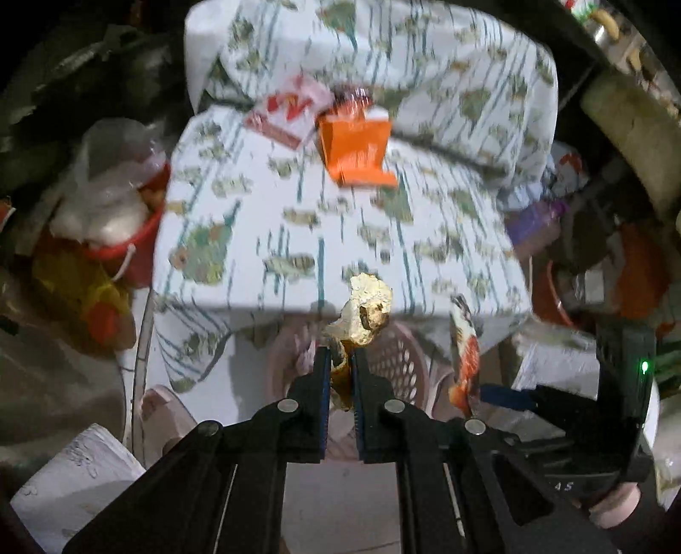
Q1. Estimate how far the point at (349, 275) lies from the point at (436, 428) in the physical scene. [meters] Just the number.
A1. 0.221

Q2. which is nearer, the point at (334, 212) or the point at (470, 211)
A2. point at (334, 212)

Q3. Relative to the camera, is the point at (514, 262) nearer than the point at (542, 192)?
A3. yes

Q4. Taking depth into account, what's the distance between the point at (470, 211) and the point at (514, 262)? [meters] Just the number.
A4. 0.122

Q5. How much distance lies between the point at (334, 212) and the point at (542, 192), point to point? [meters] Just the number.
A5. 0.604

Q6. What is the distance between the camera and the point at (436, 428)? [meters] Just the number.
A6. 0.068

